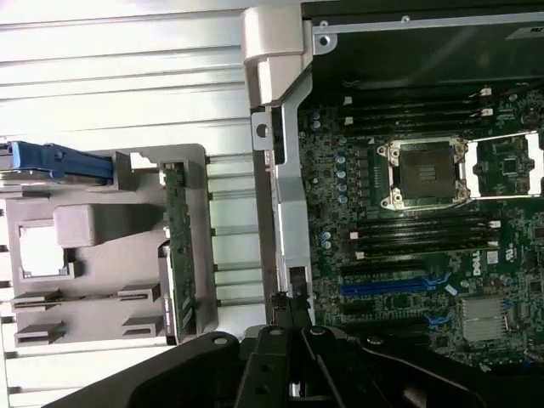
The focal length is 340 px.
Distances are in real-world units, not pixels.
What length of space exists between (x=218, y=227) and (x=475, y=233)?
10.88 inches

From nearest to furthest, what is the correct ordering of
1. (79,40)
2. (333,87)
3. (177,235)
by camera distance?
1. (177,235)
2. (333,87)
3. (79,40)

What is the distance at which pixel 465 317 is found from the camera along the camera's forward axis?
1.158ft

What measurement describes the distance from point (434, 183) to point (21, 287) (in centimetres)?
46.0

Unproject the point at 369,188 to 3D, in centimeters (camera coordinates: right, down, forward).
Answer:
(10.3, -2.1, 35.2)

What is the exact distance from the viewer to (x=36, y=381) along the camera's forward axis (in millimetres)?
374

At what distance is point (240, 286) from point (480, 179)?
282 mm

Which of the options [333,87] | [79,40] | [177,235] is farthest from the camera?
[79,40]

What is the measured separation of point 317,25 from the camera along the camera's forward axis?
0.658ft

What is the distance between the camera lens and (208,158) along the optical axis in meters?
0.369

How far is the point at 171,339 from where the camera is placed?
0.298 m

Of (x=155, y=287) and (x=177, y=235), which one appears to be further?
(x=155, y=287)

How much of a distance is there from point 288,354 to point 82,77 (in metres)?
0.393

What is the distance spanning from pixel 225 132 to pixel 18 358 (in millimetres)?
346

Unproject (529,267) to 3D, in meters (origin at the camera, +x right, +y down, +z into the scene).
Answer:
(0.279, 0.064, 0.358)

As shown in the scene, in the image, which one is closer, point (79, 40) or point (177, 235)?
point (177, 235)

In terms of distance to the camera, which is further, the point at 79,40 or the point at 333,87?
the point at 79,40

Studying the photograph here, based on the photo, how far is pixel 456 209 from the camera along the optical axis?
0.354m

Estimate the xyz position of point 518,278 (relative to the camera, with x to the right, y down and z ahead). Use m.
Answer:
(0.268, 0.076, 0.358)

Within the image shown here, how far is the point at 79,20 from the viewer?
14.36 inches

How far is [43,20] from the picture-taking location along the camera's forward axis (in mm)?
364

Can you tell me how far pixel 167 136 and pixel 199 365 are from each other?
0.316 meters

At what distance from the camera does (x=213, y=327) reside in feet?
1.202
